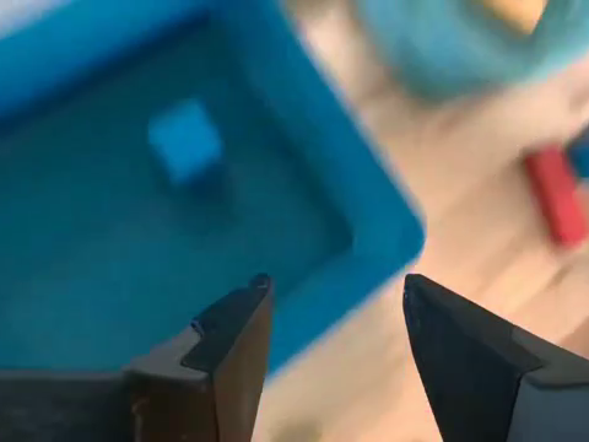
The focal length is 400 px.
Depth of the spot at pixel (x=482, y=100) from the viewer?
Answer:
Its depth is about 28.4 centimeters.
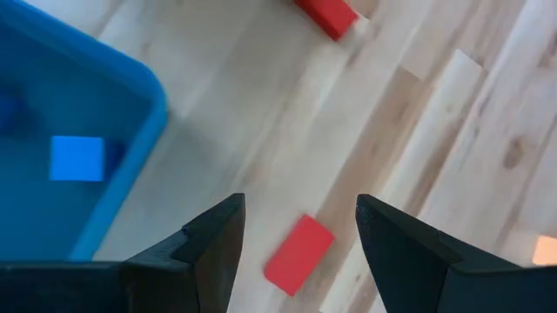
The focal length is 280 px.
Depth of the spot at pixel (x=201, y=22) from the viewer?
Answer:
Its depth is about 22.8 centimeters.
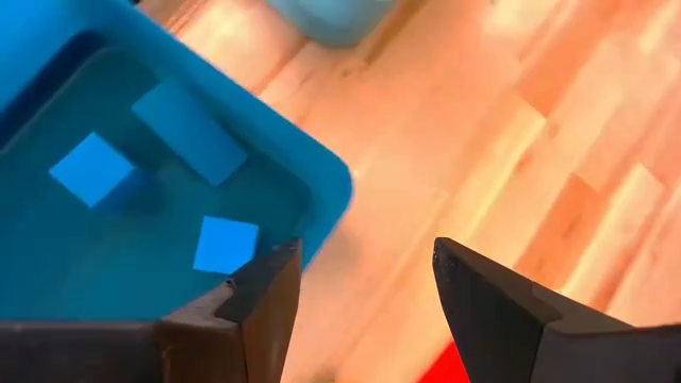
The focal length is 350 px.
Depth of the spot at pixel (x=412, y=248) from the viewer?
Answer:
Its depth is about 24.3 centimeters.
